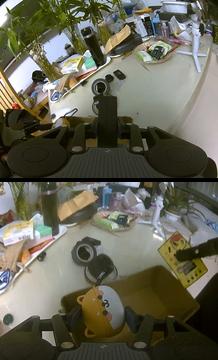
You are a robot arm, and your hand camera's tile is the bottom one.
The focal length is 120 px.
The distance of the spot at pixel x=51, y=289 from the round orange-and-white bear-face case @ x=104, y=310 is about 22.3 centimetres.
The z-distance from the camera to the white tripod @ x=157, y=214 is 60.4 centimetres.
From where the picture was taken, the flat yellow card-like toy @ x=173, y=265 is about 19.2 centimetres away.
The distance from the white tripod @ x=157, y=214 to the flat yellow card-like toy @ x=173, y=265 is 53.9 centimetres.
